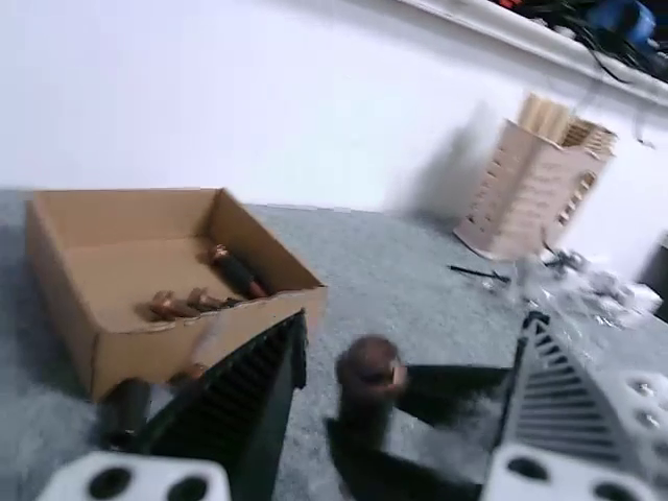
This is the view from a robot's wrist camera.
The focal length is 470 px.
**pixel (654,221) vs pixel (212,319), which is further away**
Pixel (654,221).

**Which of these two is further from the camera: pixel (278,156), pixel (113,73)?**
The more distant is pixel (278,156).

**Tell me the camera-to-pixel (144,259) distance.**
It's about 14.6 inches away.

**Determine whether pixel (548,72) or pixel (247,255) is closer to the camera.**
Pixel (247,255) is closer.

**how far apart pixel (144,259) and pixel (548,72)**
It's about 23.6 inches.

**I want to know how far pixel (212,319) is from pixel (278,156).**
Somewhere around 11.3 inches.

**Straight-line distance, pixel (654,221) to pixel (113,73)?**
That's roughly 45.0 inches.

